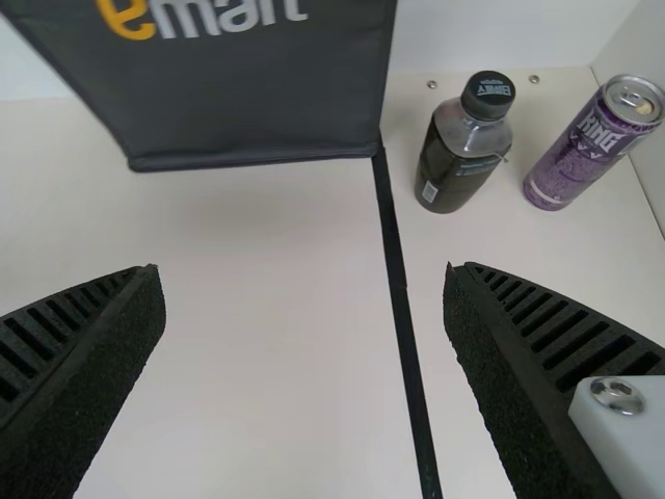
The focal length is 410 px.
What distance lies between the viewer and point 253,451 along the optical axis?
1.216ft

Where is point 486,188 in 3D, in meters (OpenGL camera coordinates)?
(0.181, 0.071, -0.481)

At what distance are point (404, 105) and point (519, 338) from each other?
1.614ft

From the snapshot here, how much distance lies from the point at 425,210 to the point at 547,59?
0.289 metres

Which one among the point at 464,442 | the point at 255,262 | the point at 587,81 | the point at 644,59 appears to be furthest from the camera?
the point at 587,81

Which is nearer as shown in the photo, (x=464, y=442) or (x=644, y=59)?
(x=464, y=442)

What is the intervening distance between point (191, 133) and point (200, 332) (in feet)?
0.689

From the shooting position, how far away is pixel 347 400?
15.30 inches

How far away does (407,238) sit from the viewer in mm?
454

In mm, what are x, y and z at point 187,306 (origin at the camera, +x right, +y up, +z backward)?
(-151, -59, -422)

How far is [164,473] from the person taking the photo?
0.363 meters

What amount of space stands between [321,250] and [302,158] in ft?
0.385

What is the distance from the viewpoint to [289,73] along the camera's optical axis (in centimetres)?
37.3

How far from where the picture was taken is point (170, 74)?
0.355 metres

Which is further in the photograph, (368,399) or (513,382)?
(368,399)

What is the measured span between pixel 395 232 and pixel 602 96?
0.738 ft

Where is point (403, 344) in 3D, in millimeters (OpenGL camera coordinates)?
(71, -96, -410)

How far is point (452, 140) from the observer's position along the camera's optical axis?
35.5 cm

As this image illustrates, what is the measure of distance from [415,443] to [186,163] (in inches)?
15.16

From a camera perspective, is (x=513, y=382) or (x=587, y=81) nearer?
(x=513, y=382)

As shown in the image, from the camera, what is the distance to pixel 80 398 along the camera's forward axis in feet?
0.245

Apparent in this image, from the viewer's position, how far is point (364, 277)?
436mm

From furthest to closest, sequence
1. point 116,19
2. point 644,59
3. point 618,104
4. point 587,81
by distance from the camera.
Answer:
point 587,81 > point 644,59 > point 618,104 > point 116,19
